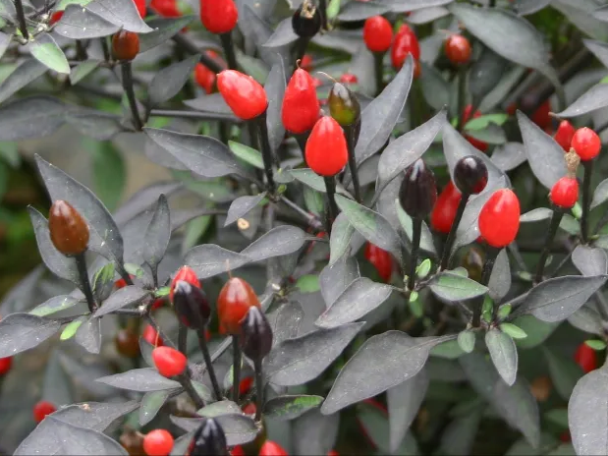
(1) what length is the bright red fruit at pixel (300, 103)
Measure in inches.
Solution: 0.7 in
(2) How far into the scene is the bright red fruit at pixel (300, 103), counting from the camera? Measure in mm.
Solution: 470 mm
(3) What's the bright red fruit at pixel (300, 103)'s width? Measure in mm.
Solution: 10 mm
